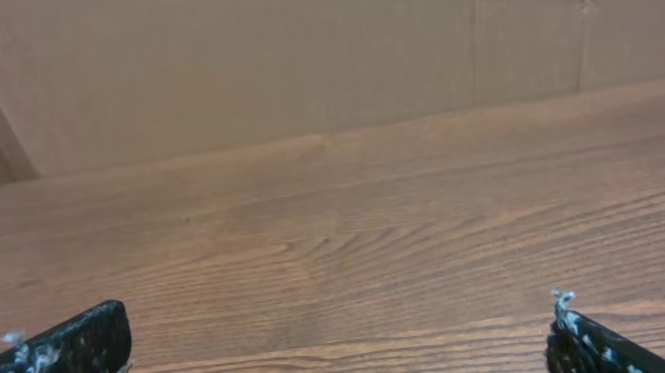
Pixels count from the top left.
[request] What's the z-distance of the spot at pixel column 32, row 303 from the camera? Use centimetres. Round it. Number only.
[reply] 41
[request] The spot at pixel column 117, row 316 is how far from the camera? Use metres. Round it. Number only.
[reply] 0.09
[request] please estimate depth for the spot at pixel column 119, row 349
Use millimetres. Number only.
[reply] 94
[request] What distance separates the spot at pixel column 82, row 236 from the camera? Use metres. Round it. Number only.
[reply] 0.50
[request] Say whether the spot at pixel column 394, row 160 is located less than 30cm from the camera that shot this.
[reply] No
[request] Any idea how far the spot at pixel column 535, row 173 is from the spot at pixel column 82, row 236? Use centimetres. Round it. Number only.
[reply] 50
